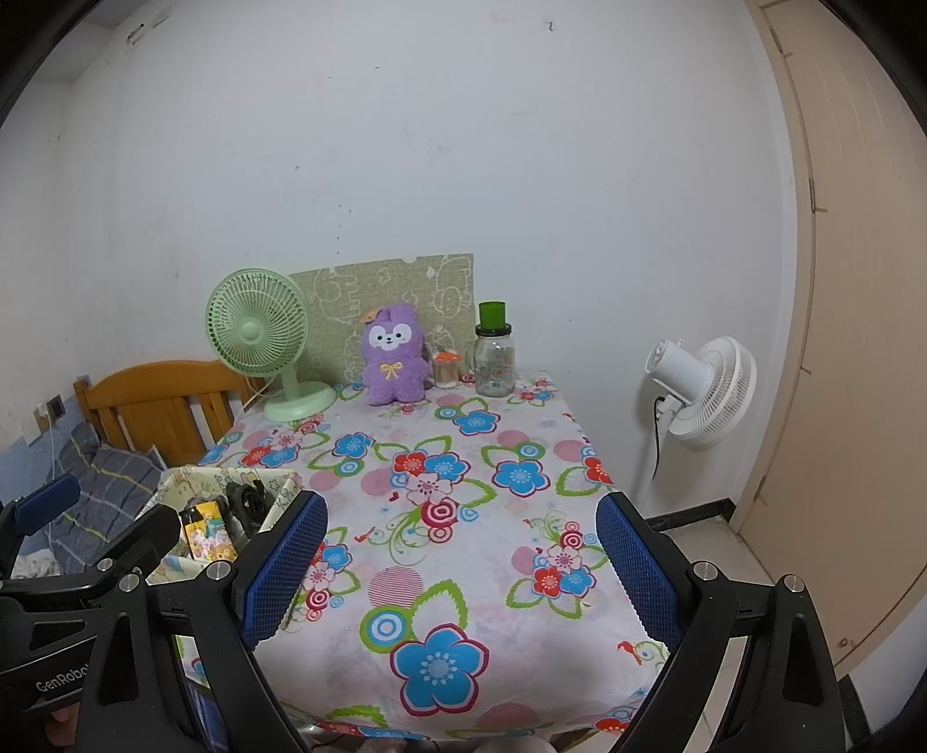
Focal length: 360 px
Q1. For the log: distance between the purple plush toy at x=393, y=355 and the green lid at x=492, y=315? Roughly is fine.
A1. 214 mm.

Q2. Report the depth value at the white floor fan at x=704, y=391. Roughly is fine.
A2. 678 mm.

Q3. Could you tell me whether the purple plush toy would fit into a gap 190 mm wide?
A3. Yep.

Q4. The flowered table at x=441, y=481 from the white floor fan at x=704, y=391, distance? Roughly is fine.
A4. 628 mm.

Q5. What is the direct line distance between the pale green fabric box at x=174, y=493 and the green desk fan at x=261, y=336? Roughly is fine.
A5. 328 mm.

